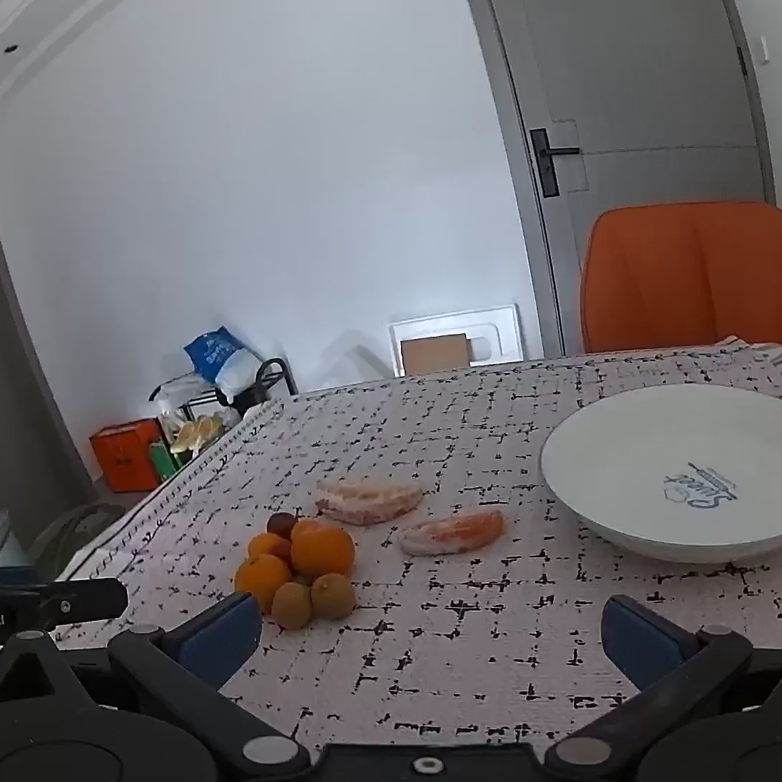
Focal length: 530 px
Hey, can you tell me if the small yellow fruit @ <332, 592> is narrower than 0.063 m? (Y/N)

Y

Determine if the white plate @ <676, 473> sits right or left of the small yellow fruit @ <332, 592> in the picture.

right

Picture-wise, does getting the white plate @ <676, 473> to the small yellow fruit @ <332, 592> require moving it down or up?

down

